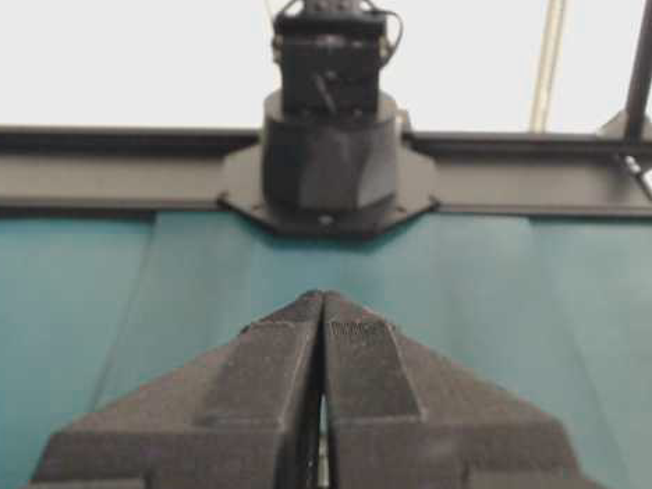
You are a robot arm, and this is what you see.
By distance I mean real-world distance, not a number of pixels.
Operator: Please determine how far apart the spot at 43,224 and the spot at 49,335 are.
Robot: Roughly 17.9 centimetres in a straight line.
Operator: Between the spot at 634,230 and the spot at 226,38, how far is it?
Robot: Roughly 79.7 centimetres.
Operator: Which is farther from the spot the photo was taken from, the spot at 634,230 or the spot at 226,38?
Robot: It would be the spot at 226,38.
Operator: So how far away from us is the spot at 49,335 in this picture?
Robot: Roughly 64.6 centimetres.
Operator: Which is nearer to us in this shot, the spot at 153,77 or the spot at 43,224?
Robot: The spot at 43,224, it seems.
Operator: Guess how far the spot at 148,94 is from the lens.
Robot: Close to 145.2 centimetres.
Operator: If I'm looking through this camera, how far away is the spot at 541,190?
Robot: 87.2 centimetres from the camera.
Operator: Distance, the spot at 153,77 to the spot at 148,94?
Robot: Somewhere around 3.1 centimetres.
